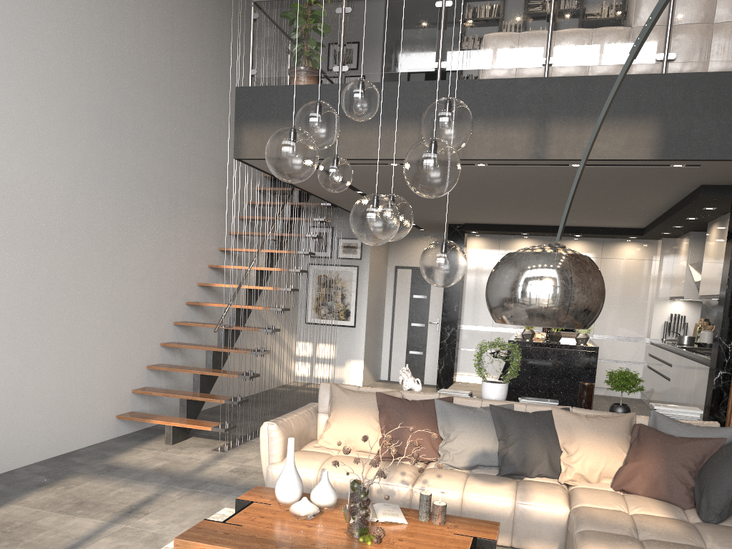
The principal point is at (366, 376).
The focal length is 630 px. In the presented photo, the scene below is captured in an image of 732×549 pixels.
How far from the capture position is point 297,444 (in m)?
4.61

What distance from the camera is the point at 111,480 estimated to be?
15.9ft

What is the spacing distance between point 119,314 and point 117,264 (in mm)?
475

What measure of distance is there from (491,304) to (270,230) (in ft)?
17.0

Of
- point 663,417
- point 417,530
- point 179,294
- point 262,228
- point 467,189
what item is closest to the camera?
point 417,530

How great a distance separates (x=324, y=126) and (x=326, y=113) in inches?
2.4

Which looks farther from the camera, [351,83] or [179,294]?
[179,294]

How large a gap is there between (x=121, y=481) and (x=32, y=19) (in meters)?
3.57

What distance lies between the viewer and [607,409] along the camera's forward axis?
808 cm

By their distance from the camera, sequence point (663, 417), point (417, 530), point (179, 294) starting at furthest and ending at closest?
point (179, 294) > point (663, 417) > point (417, 530)

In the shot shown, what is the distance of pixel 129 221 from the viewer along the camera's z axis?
19.8ft

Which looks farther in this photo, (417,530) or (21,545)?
(21,545)

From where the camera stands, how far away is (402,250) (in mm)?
11012

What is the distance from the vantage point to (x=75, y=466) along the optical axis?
514 cm

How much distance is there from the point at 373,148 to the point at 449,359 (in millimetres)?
4883

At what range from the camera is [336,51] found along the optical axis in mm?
5212

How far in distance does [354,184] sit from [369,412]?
9.46 ft

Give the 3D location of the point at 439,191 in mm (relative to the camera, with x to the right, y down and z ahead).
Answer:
(301, -754, 2548)

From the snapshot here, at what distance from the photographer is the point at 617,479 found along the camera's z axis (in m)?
4.08

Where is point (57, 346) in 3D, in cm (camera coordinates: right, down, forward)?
(-261, -25, 529)

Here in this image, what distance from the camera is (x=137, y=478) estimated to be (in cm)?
492

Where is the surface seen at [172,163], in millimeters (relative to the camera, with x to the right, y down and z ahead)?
(-2045, -2253, 6619)

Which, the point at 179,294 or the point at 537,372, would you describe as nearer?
the point at 537,372
